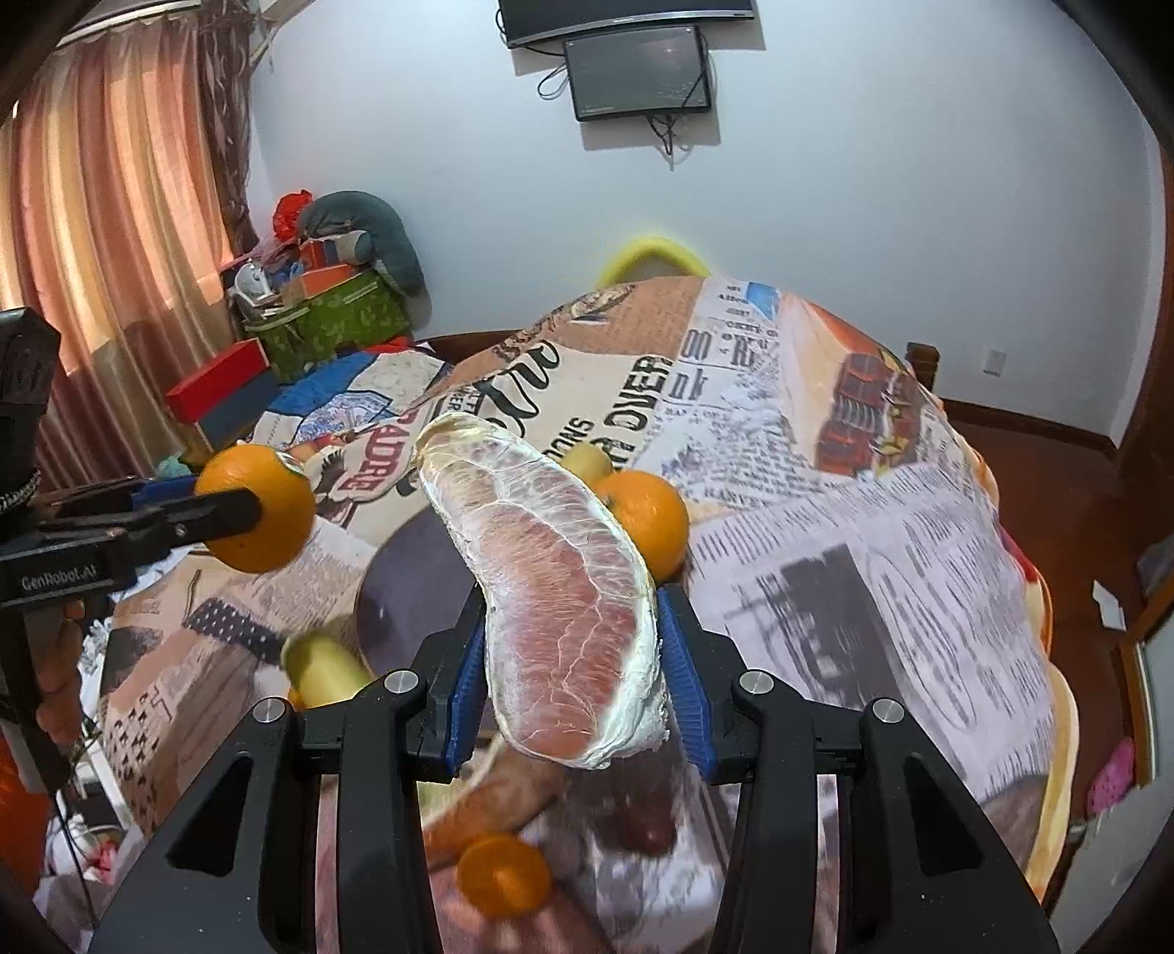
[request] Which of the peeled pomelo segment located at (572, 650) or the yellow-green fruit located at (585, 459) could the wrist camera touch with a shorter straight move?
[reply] the peeled pomelo segment
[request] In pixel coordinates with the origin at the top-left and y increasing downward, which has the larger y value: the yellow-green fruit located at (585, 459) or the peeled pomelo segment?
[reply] the peeled pomelo segment
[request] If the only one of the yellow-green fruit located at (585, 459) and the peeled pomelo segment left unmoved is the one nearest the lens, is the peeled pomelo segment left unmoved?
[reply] yes
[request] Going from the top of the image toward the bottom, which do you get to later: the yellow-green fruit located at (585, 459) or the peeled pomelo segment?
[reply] the peeled pomelo segment
